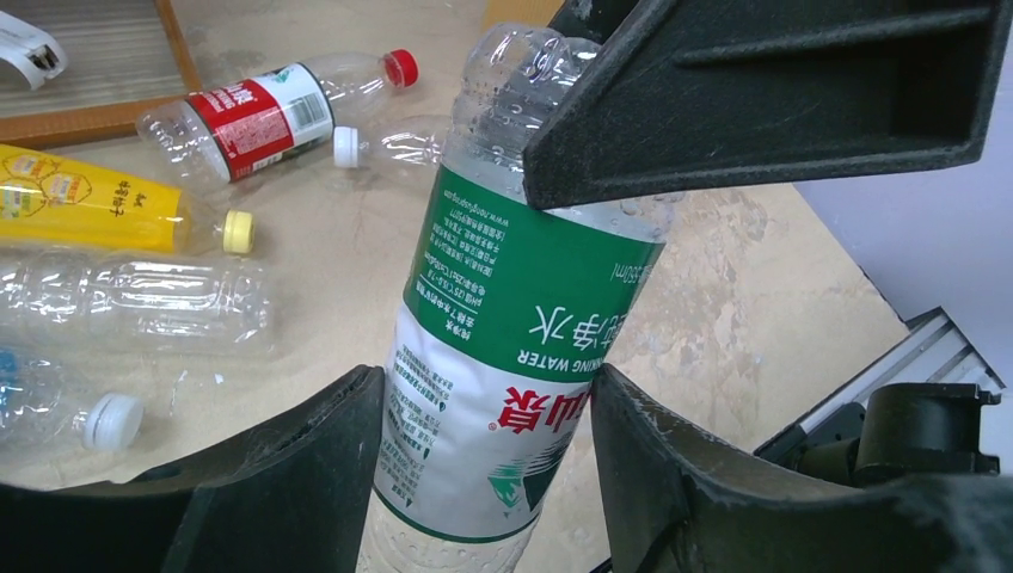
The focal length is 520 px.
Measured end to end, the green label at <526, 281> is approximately 5 centimetres.
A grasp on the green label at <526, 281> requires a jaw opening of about 4 centimetres.
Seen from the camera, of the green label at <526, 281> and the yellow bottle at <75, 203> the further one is the yellow bottle.
